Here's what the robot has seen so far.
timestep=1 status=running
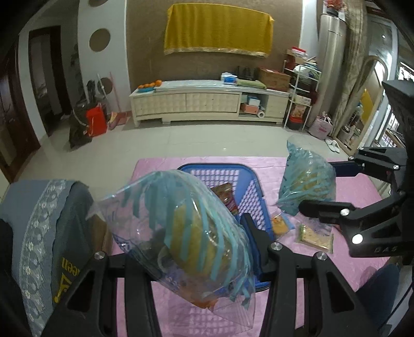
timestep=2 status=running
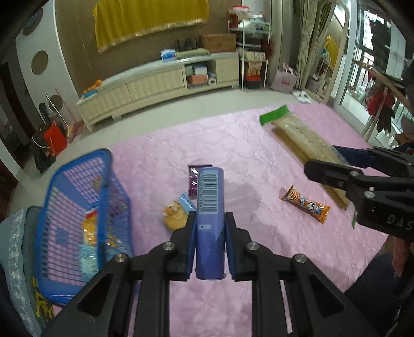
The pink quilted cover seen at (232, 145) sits 383 mm from the camera.
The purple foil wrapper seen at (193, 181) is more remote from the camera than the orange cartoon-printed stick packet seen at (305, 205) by 64 mm.
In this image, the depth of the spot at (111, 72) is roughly 1188 mm.
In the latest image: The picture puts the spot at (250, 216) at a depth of 273 mm.
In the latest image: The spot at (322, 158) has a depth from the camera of 114 mm.
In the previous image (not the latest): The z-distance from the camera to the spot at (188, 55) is 1333 mm.
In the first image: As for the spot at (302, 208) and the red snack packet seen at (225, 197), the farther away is the red snack packet seen at (225, 197).
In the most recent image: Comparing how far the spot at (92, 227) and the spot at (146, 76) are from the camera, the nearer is the spot at (92, 227).
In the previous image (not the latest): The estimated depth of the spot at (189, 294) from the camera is 66 mm.
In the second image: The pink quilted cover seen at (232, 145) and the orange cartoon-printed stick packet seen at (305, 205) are 218 mm apart.
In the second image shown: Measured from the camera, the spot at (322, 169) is 99 mm away.
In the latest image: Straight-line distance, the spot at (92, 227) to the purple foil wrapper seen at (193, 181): 235 mm.
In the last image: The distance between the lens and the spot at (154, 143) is 410 mm.
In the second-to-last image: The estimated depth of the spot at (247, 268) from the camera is 74 mm.
